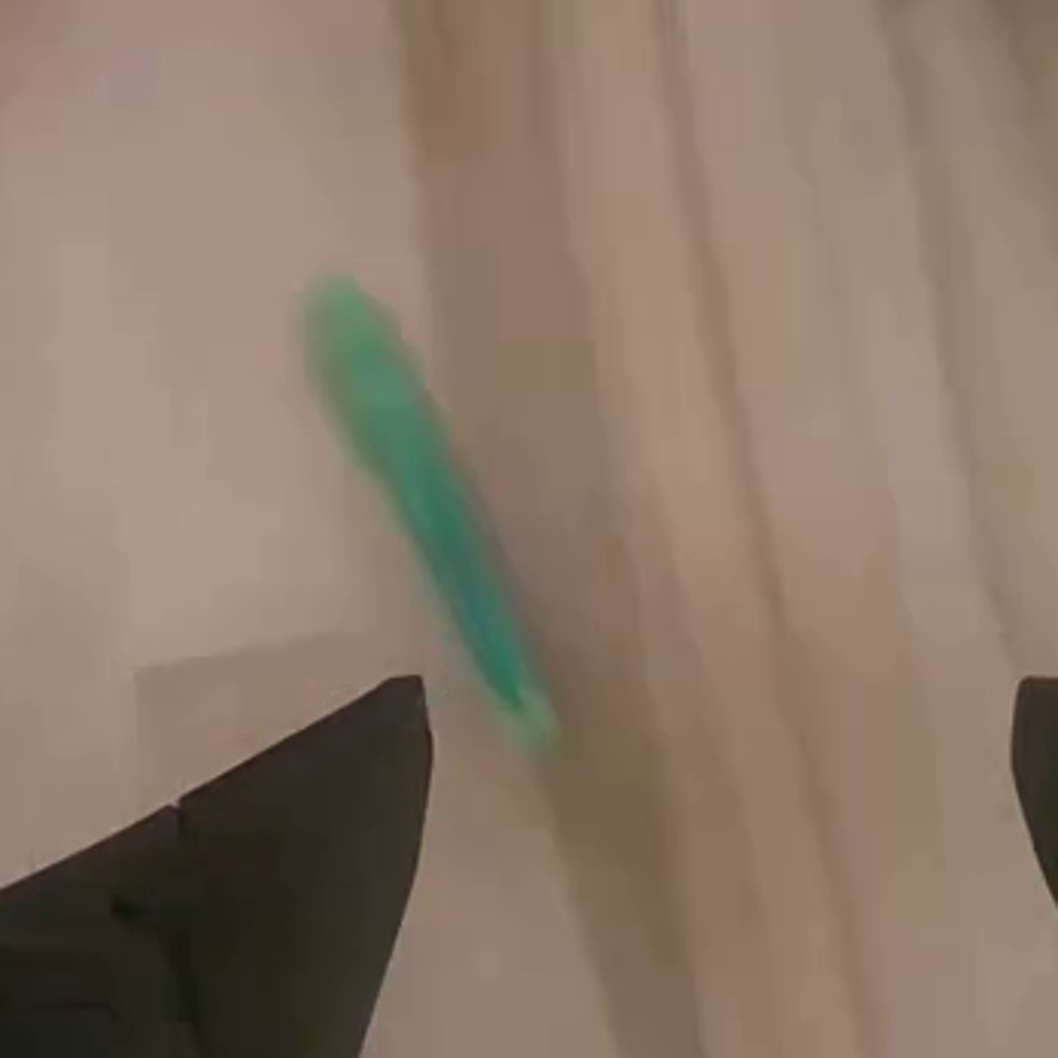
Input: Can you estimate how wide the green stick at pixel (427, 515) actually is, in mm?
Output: 14 millimetres
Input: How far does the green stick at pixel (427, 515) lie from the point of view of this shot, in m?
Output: 0.175 metres
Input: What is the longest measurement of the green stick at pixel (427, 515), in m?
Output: 0.091 metres
